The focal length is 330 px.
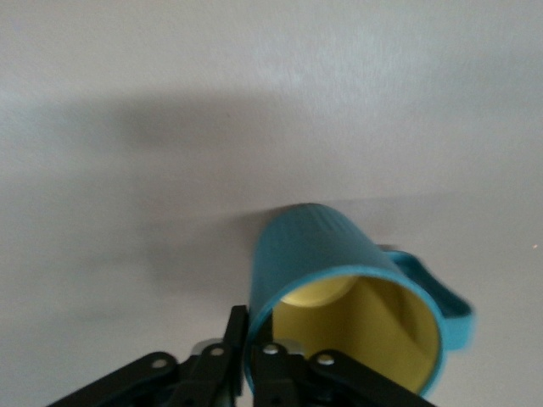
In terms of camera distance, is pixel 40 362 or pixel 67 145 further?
pixel 40 362

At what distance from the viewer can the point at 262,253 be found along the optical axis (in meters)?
0.185

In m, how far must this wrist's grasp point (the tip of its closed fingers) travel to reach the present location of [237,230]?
0.068

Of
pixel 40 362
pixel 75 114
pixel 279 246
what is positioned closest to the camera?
pixel 279 246

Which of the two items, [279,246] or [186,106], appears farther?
[186,106]

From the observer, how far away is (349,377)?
10.0 centimetres

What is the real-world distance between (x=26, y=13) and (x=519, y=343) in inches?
15.52

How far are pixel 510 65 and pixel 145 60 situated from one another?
21.0 cm

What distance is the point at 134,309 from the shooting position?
23.0 cm

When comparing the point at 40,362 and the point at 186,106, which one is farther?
the point at 40,362

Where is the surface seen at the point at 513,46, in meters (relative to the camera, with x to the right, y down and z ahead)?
(0.138, -0.092, 0.188)

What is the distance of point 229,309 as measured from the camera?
0.233 m

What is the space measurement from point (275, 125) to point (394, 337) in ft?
0.442

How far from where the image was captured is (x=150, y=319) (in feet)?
0.765

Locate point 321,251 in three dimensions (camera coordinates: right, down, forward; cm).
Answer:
(2.1, 2.1, 14.5)

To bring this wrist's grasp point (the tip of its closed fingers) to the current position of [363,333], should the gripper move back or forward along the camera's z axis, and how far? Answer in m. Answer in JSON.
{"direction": "forward", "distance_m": 0.027}

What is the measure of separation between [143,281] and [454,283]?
220 millimetres

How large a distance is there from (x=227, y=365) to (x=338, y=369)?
0.037 metres

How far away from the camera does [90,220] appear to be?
0.685 feet

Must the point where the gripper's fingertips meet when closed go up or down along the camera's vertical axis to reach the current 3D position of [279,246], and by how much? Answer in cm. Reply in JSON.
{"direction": "up", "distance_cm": 3.9}

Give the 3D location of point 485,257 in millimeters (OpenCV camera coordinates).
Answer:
(150, 37, 230)

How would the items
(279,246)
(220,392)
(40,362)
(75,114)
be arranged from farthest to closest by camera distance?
1. (40,362)
2. (75,114)
3. (279,246)
4. (220,392)

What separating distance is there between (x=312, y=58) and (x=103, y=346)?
24.4 cm

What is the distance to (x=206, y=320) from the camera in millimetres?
236

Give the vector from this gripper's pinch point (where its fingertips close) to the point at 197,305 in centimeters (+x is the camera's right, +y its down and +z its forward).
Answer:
(-4.3, 1.2, 6.8)

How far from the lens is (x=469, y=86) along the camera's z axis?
19.4cm

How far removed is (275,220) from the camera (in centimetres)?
20.7
